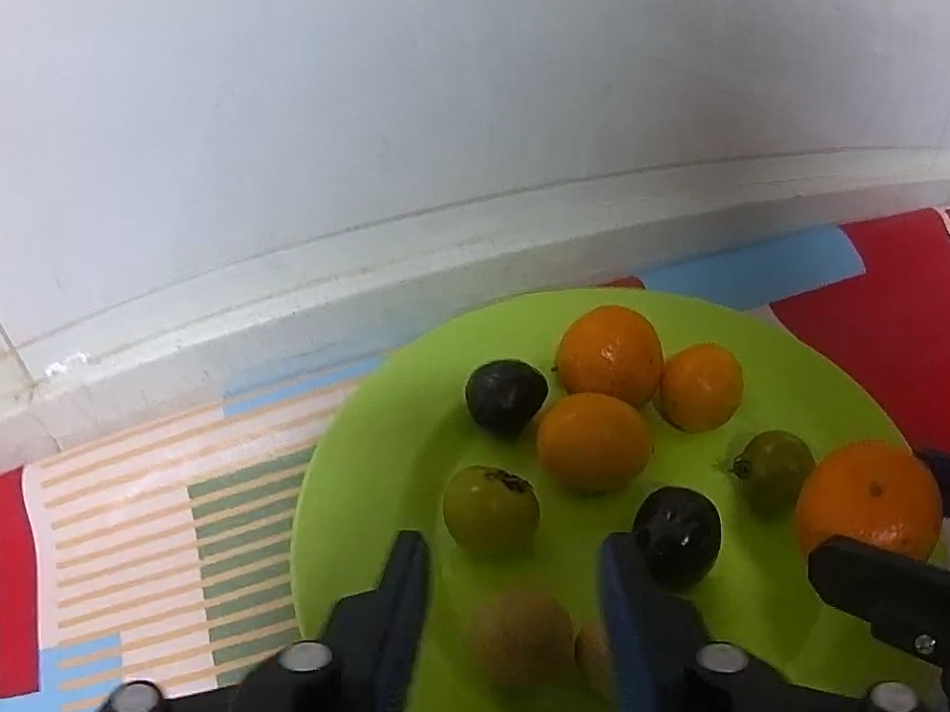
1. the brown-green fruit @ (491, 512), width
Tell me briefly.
It measures about 2.9 cm.
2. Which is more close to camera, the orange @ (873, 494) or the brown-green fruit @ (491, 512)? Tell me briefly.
The orange, I think.
